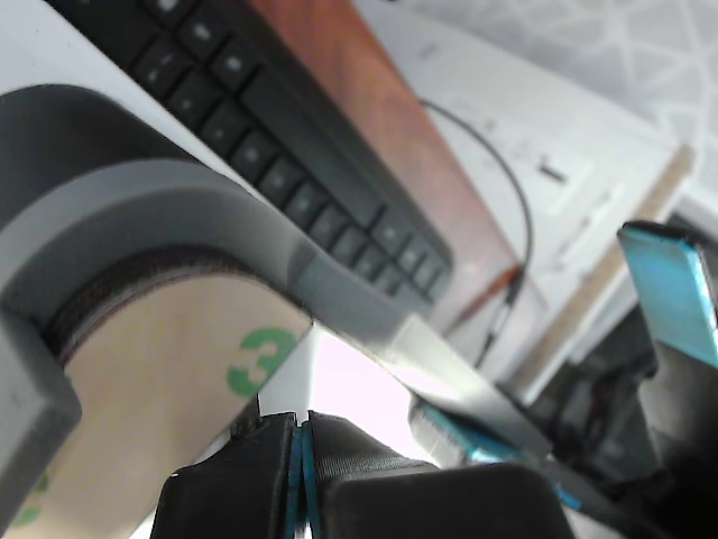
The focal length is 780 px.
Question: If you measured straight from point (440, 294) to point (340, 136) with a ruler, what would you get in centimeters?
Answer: Roughly 25.8 cm in a straight line.

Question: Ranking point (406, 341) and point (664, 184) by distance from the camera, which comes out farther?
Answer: point (664, 184)

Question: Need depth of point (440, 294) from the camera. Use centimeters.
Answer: 78.5 cm.

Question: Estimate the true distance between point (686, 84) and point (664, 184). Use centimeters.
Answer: roughly 56.5 cm

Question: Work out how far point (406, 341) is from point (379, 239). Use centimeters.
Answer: They're about 56.0 cm apart.

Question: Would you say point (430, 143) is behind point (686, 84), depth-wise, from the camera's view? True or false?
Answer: false

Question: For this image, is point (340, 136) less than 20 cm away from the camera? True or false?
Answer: false

